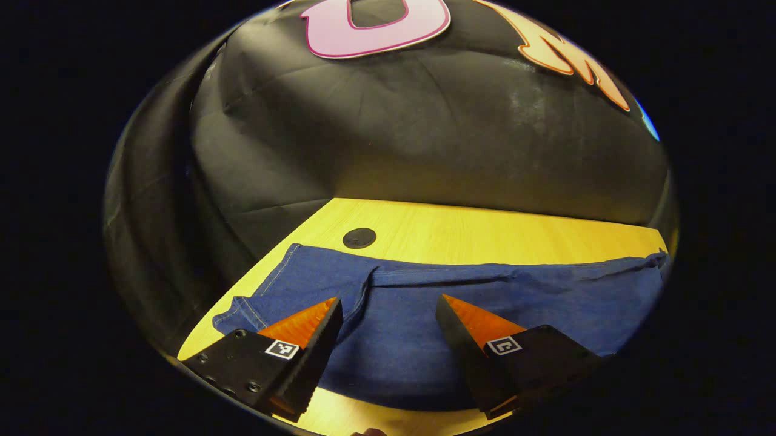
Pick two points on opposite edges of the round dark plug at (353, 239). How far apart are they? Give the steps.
Physical size ≈ 5.4 cm
Edge pixels: (342, 242), (375, 234)
Size in the image = sqrt((375 - 342)^2 + (242 - 234)^2) = 34 px
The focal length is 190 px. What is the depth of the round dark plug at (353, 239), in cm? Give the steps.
Depth = focal length * physical size / size in the image = 190 * 5.4 / 34 = 30.2 cm
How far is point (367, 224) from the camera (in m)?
0.332
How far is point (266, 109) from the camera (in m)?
0.288
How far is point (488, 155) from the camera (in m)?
0.270
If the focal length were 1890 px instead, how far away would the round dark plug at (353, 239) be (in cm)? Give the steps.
Depth = focal length * physical size / size in the image = 1890 * 5.4 / 34 = 300.2 cm
